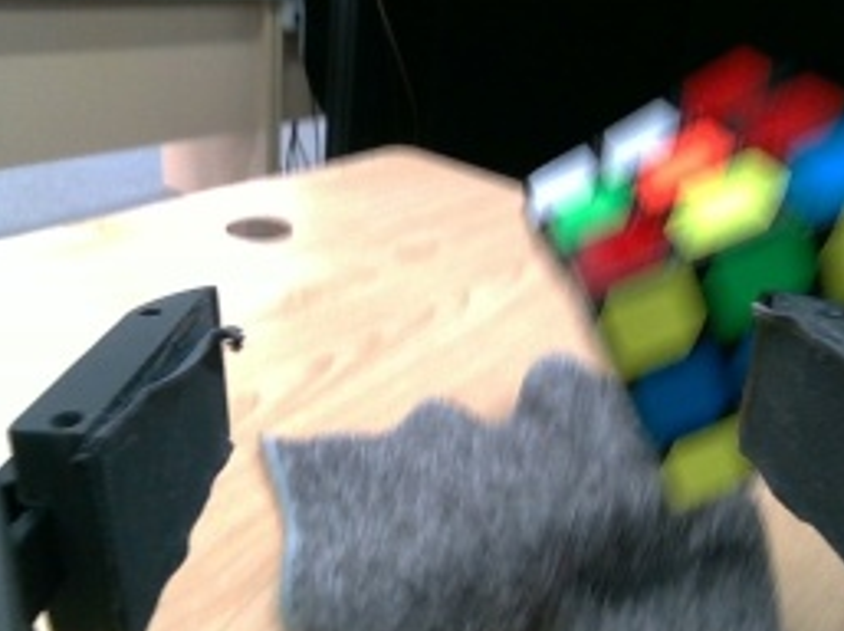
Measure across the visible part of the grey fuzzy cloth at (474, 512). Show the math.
Actual size ≈ 17.3 cm
Edge pixels: (278, 486), (763, 552)
Size in the image = √((763 − 278)² + (552 − 486)²) = 489 px
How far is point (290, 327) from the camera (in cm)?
40.0
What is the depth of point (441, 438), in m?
0.30
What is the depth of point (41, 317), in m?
0.39
